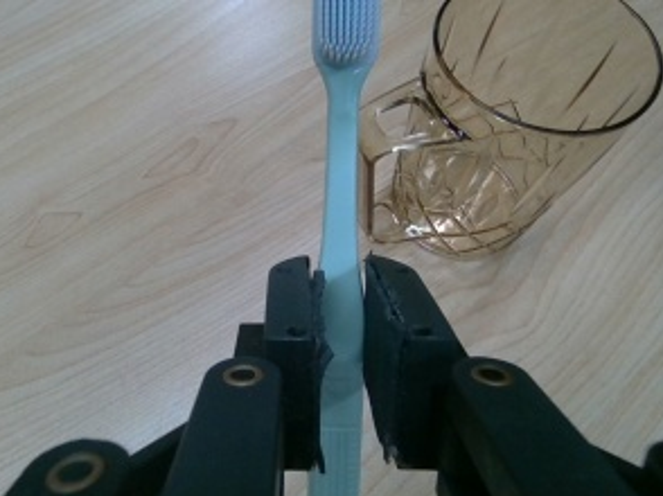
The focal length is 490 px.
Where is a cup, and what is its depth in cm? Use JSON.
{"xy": [540, 80], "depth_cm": 21.1}
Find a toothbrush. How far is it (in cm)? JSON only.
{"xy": [332, 490], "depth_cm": 10.5}
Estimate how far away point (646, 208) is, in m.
0.253
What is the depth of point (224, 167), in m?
0.263
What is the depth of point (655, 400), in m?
0.213
